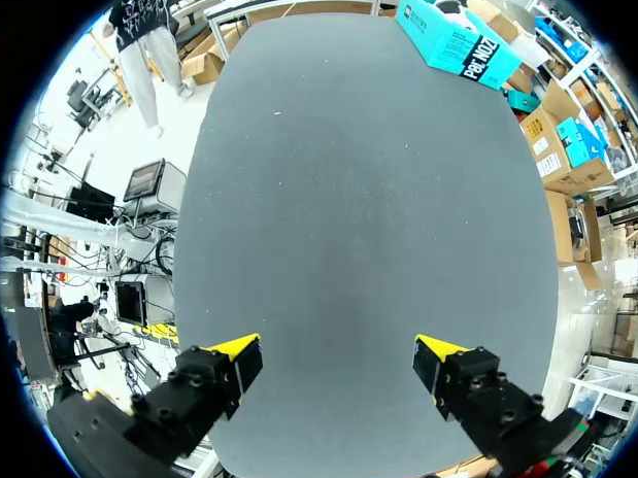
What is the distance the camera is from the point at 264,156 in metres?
0.284

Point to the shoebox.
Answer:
(454,39)

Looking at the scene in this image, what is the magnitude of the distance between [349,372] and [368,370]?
23 mm

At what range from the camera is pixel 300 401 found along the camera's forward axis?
0.724 ft

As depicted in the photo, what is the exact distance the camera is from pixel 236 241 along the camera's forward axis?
0.264 m

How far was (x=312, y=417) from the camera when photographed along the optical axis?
21.4 centimetres

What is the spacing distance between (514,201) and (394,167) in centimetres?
23.9

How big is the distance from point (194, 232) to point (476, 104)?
0.579 metres

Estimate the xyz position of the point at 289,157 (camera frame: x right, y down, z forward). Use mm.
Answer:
(-42, -113, 282)

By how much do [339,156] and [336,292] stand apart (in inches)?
7.02

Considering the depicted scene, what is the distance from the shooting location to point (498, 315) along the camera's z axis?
226mm

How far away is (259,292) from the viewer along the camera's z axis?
0.250m

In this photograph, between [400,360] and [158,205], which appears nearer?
[400,360]

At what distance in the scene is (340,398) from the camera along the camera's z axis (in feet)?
0.719

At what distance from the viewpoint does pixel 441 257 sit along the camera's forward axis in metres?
0.247

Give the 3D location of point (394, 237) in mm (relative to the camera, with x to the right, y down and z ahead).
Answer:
(92, -3, 255)

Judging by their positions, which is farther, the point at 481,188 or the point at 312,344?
the point at 481,188

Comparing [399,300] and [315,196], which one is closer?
[399,300]
